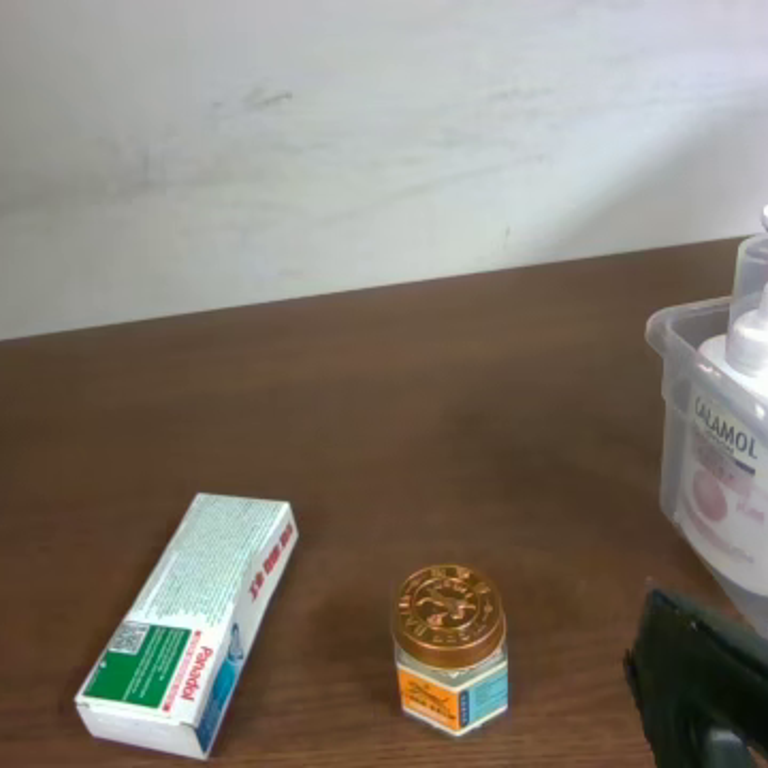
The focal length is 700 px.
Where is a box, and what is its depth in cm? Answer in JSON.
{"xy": [154, 696], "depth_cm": 25.7}
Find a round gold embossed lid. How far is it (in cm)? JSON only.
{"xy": [446, 615], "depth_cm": 23.9}
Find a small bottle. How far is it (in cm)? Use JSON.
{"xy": [752, 515], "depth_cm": 26.0}
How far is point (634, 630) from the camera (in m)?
0.280
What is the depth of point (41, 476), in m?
0.447
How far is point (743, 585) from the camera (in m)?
0.276
